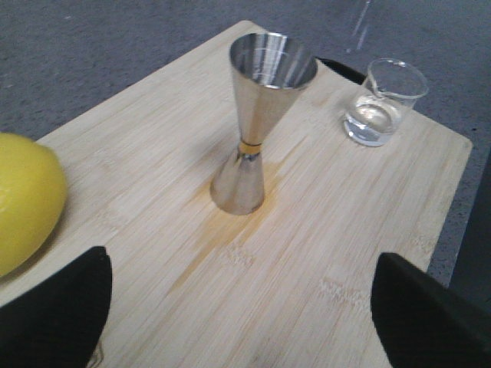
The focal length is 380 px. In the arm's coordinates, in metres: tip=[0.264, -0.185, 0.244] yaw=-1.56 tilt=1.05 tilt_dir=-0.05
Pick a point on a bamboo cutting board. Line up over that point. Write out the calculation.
Bamboo cutting board: pixel (322, 254)
Going straight down, the gripper lands at: (213, 362)
Gap right in the picture ~ 0.070 m
Gap up in the picture ~ 0.070 m
Picture right, in the arm's axes = (cos(yaw), sin(yaw)) = (cos(-1.56), sin(-1.56)) = (0.011, -1.000)
Picture up, in the arm's axes = (-sin(yaw), cos(yaw)) = (1.000, 0.011)
Move = gap right * picture right + gap up * picture up = 0.070 * (0.011, -1.000) + 0.070 * (1.000, 0.011) = (0.071, -0.069) m
Target = tip + move = (0.264, -0.185) + (0.071, -0.069) = (0.335, -0.254) m
Distance to move = sqrt(0.071**2 + (-0.069)**2) = 0.099 m
Already lined up (within 0.02 m)? 0.099 >= 0.02, so no
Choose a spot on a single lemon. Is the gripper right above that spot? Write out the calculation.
Single lemon: pixel (27, 199)
Going straight down, the gripper lands at: (213, 362)
Gap right in the picture ~ -0.100 m
Gap up in the picture ~ 0.058 m
Picture right, in the arm's axes = (cos(yaw), sin(yaw)) = (cos(-1.56), sin(-1.56)) = (0.011, -1.000)
Picture up, in the arm's axes = (-sin(yaw), cos(yaw)) = (1.000, 0.011)
Move = gap right * picture right + gap up * picture up = -0.100 * (0.011, -1.000) + 0.058 * (1.000, 0.011) = (0.057, 0.101) m
Target = tip + move = (0.264, -0.185) + (0.057, 0.101) = (0.321, -0.084) m
Distance to move = sqrt(0.057**2 + 0.101**2) = 0.116 m
Lined up (within 0.02 m)? 0.116 >= 0.02, so no
